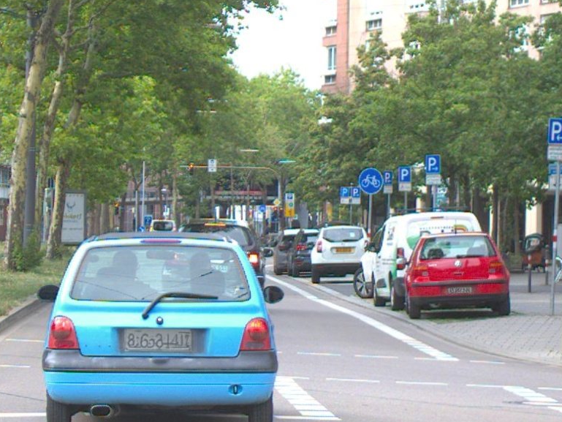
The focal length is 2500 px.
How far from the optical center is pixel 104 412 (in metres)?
16.1

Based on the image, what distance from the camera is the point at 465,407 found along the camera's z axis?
72.9ft

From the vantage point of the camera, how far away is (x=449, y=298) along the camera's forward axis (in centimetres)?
4183

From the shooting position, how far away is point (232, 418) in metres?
16.3

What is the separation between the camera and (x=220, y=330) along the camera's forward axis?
16203 mm

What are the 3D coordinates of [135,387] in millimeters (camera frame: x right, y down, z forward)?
(-937, 1130, 16113)

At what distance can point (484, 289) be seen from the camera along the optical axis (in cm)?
4176

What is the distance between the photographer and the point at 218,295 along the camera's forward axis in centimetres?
1715

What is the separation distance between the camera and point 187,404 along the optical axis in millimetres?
16112

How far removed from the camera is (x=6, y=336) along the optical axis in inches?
1205

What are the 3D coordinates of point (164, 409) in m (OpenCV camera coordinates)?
(-0.75, 1.27, 16.13)
